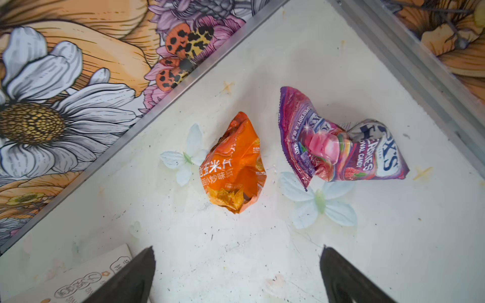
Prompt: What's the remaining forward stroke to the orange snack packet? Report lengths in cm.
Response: about 14 centimeters

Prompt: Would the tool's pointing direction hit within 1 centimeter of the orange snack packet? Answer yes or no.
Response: no

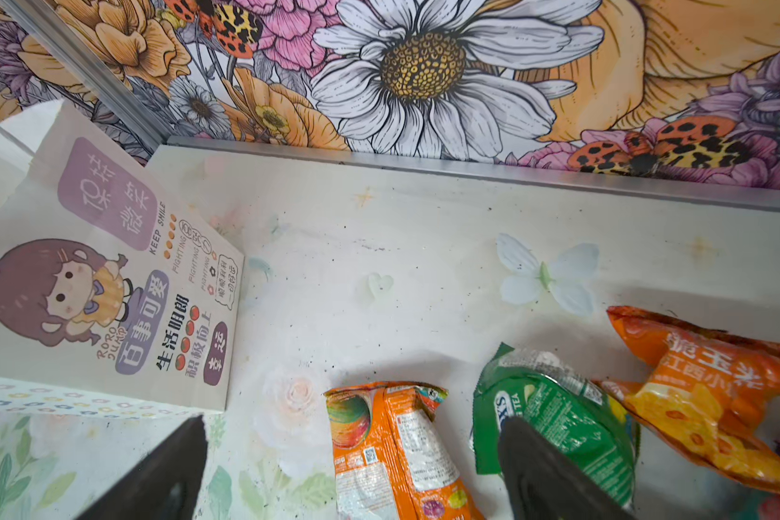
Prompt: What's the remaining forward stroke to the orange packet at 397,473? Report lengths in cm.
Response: about 11 centimeters

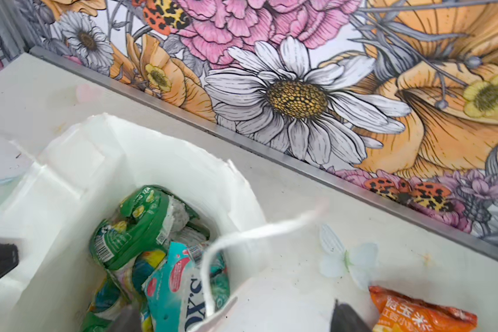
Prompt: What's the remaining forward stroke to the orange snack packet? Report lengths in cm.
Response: about 18 centimeters

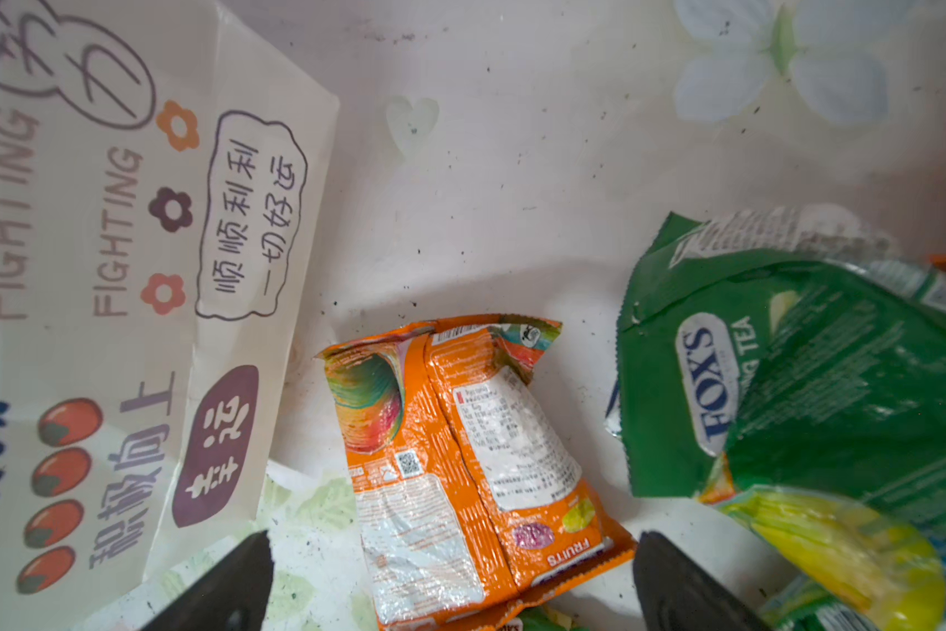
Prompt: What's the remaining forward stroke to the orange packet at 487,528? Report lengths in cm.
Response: about 6 centimeters

